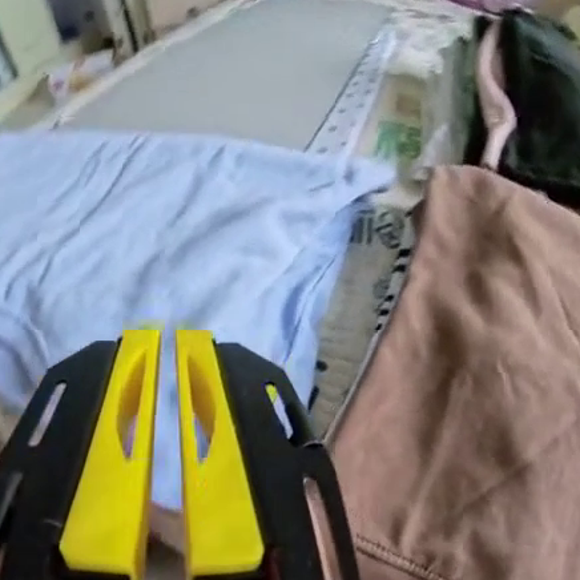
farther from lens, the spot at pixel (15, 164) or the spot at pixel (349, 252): the spot at pixel (15, 164)
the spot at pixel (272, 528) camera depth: 6.0 cm
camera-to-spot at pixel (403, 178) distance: 53.4 cm
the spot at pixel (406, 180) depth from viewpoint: 53.4 cm
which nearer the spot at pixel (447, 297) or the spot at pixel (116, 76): the spot at pixel (447, 297)
